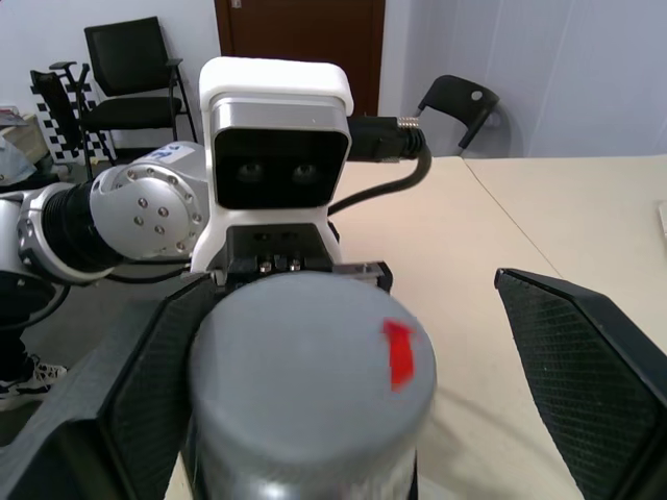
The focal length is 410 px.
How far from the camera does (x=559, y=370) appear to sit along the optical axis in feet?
0.248

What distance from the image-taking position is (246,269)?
0.455 feet

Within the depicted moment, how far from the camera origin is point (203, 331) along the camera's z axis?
8.4cm

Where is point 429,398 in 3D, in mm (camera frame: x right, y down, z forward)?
(19, 28, 75)

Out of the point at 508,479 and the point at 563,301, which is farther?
the point at 508,479

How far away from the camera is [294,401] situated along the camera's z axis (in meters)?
0.069

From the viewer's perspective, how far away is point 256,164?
0.429ft

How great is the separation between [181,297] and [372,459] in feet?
0.142

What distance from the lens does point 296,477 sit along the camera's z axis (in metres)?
0.064

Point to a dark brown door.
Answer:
(303,31)

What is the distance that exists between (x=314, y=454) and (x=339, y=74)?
0.361ft

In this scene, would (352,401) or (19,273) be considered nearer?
(352,401)

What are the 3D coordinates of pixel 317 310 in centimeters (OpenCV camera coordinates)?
(-0.2, 1.3, 8.4)

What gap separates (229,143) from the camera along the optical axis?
0.396ft

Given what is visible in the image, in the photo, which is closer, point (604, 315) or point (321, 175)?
point (604, 315)

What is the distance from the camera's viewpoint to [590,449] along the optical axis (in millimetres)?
67

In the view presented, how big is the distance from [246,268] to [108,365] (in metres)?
0.080

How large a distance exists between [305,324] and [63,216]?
0.221 m
